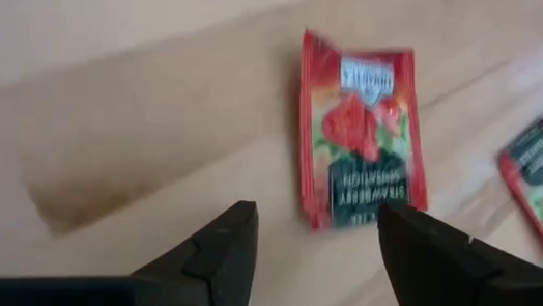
Question: Looking at this photo, what's the depth of point <371, 256> in centimeters? Answer in JSON.
Answer: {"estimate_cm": 13.5}

Question: Which one is less deep in the scene, point <535, 178> or point <293, 136>? Answer in JSON.
Answer: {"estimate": "point <293, 136>"}

Question: Which is closest to the camera between point <331, 62> and point <452, 96>? Answer in JSON.
Answer: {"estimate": "point <331, 62>"}

Question: Out of point <369, 233> and point <94, 196>, which one is the farther away? Answer in JSON.
Answer: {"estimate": "point <369, 233>"}

Question: how far is it point <94, 196> to point <293, 136>
(Unit: centimeters) Answer in JSON.
Answer: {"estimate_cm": 7.1}

